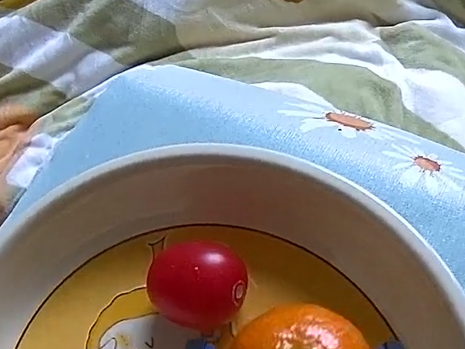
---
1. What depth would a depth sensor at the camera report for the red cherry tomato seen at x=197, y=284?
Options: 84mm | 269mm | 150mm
150mm
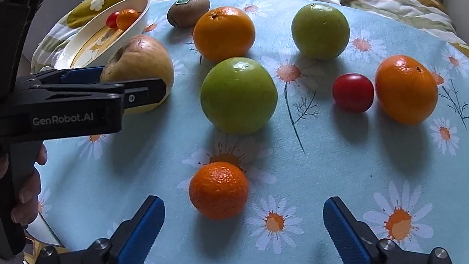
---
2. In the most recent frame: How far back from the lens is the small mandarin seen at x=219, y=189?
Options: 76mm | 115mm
115mm
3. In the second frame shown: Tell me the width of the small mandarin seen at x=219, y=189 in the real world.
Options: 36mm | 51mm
36mm
